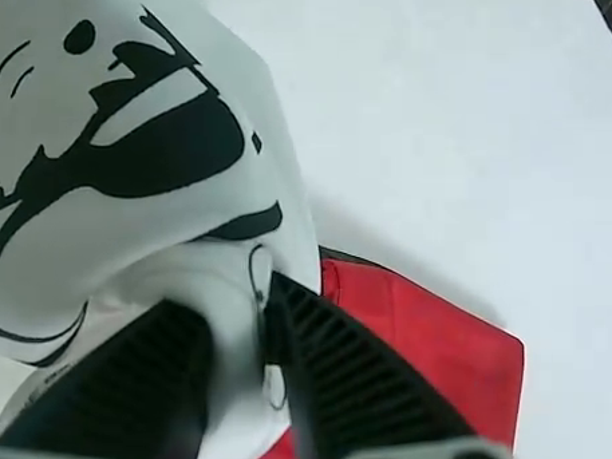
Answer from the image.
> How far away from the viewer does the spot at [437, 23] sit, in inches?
12.2 in.
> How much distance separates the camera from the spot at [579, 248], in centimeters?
35.7 cm.
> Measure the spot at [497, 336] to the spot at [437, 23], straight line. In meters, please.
0.163 m.
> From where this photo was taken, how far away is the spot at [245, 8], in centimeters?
27.3 cm.
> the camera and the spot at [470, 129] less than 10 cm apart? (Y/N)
N.
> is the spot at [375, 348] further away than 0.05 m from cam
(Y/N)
Y.
